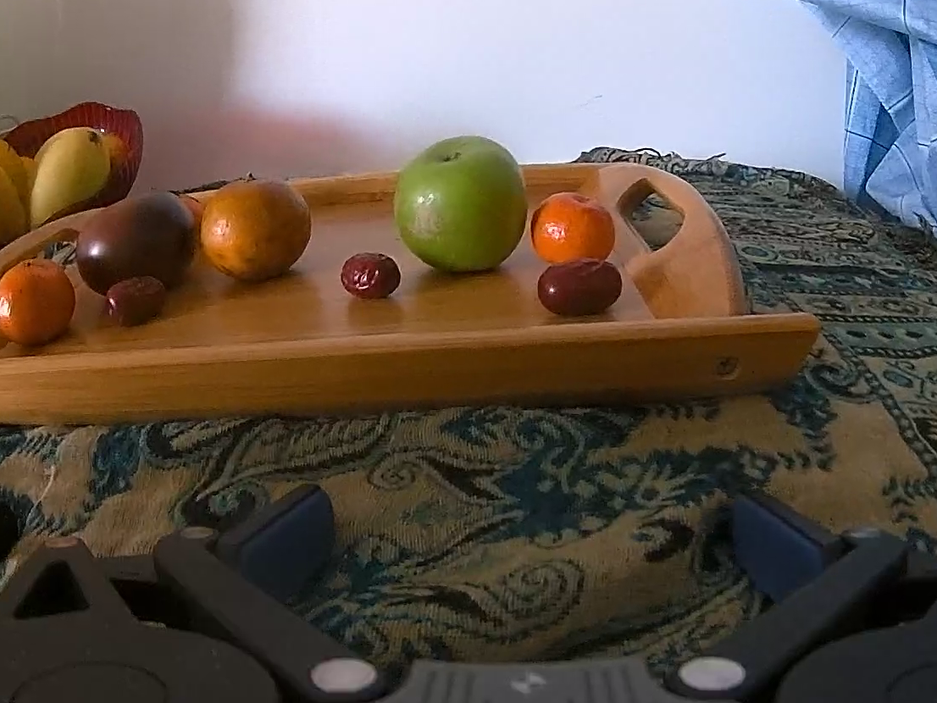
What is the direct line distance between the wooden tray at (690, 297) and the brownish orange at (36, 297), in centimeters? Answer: 27.4 cm.
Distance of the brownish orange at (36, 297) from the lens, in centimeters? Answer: 21.4 cm.
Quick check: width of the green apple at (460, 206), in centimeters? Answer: 5.7 cm.
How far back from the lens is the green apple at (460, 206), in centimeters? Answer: 25.1 cm.
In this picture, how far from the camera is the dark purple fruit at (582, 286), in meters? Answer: 0.228 m.
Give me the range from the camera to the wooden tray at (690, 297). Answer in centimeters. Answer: 22.3 cm.
